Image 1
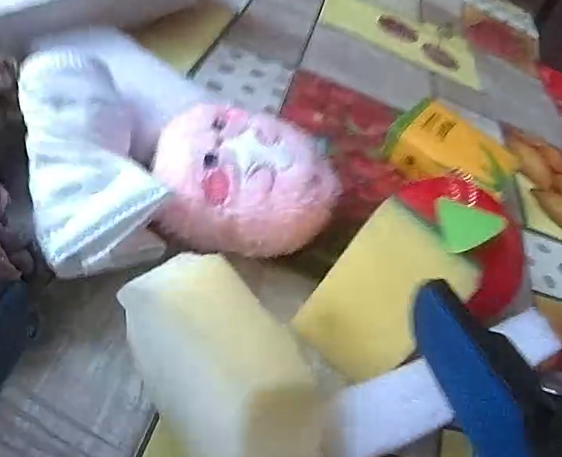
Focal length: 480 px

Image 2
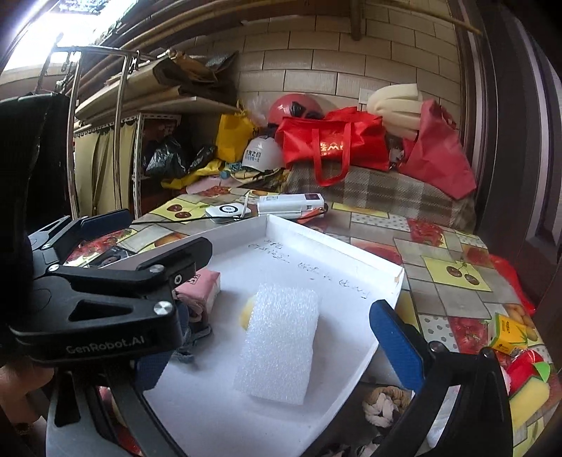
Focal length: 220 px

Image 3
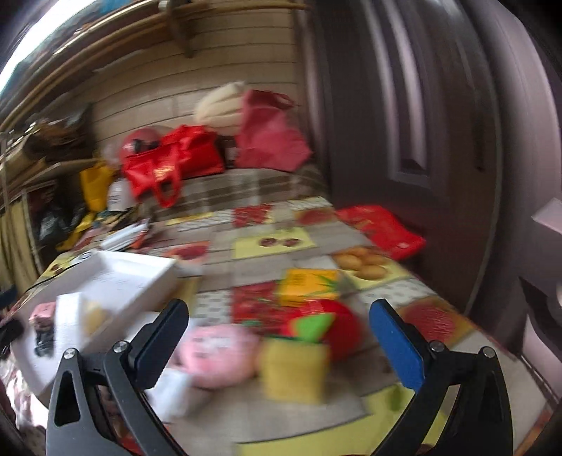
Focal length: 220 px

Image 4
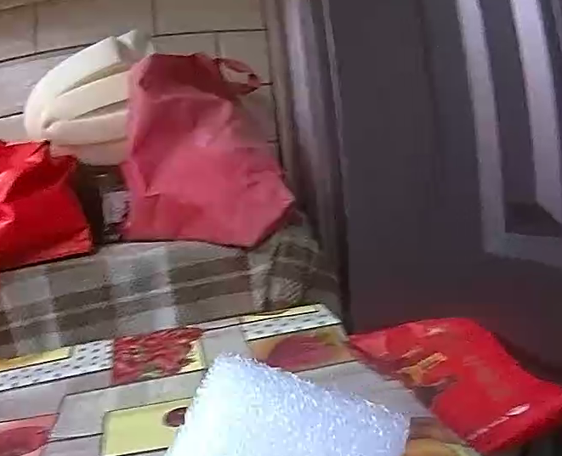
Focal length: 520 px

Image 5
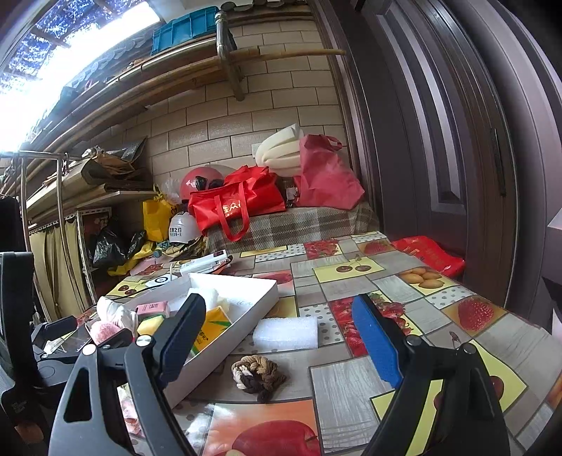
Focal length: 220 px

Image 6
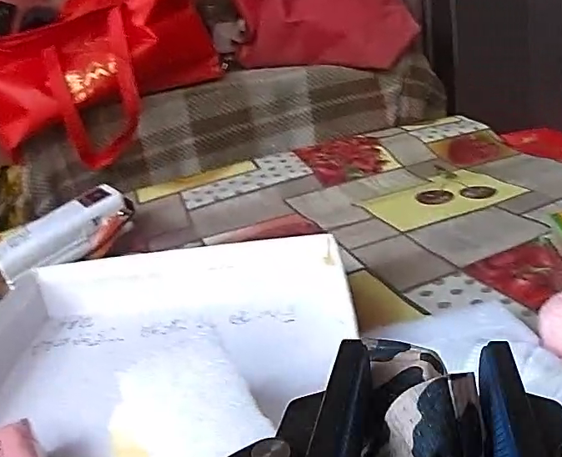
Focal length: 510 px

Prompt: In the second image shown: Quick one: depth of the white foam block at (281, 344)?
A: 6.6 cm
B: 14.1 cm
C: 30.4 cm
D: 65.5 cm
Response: B

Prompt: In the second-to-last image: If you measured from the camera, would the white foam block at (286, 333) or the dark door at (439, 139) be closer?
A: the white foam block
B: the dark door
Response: A

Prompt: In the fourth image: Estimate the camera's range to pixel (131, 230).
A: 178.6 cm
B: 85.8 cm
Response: B

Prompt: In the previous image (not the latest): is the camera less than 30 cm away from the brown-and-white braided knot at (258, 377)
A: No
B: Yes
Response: B

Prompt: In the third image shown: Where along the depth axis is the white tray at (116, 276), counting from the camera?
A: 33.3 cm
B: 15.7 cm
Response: A

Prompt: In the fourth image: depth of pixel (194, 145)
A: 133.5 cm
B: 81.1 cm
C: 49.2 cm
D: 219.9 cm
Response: B

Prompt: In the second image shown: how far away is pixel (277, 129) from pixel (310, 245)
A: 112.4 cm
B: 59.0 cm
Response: B

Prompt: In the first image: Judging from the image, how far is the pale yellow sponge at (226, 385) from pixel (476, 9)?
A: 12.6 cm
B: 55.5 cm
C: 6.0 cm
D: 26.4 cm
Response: B

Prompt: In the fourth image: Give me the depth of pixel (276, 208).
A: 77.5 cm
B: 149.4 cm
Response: A

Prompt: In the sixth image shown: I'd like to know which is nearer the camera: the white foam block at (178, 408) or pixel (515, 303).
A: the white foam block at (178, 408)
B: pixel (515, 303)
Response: A

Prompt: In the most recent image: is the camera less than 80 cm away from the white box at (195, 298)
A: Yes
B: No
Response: A

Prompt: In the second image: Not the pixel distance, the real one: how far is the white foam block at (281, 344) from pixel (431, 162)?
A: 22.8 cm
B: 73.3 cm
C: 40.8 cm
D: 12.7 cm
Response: B

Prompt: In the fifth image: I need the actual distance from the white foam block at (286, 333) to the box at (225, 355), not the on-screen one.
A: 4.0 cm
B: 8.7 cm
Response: B

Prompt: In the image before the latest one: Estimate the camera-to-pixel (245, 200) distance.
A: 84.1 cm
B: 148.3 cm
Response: A

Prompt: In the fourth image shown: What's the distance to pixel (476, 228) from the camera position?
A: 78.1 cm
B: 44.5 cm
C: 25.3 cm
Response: A

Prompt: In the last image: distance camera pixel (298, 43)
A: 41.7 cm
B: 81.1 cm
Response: B

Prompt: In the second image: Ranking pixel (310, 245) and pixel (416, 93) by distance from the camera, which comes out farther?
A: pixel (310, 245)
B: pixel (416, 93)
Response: B

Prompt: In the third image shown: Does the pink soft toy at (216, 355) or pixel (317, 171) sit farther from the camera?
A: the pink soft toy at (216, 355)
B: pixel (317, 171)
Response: B

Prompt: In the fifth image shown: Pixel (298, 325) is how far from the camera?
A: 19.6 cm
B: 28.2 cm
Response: B

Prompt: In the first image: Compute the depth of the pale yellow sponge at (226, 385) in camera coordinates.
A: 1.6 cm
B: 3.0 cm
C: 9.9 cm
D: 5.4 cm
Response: C

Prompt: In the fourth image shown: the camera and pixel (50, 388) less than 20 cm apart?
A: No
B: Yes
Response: A

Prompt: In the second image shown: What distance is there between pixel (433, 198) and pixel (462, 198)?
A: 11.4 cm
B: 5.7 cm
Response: A

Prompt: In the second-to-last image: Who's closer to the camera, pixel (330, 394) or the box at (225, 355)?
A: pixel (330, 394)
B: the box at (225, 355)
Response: A

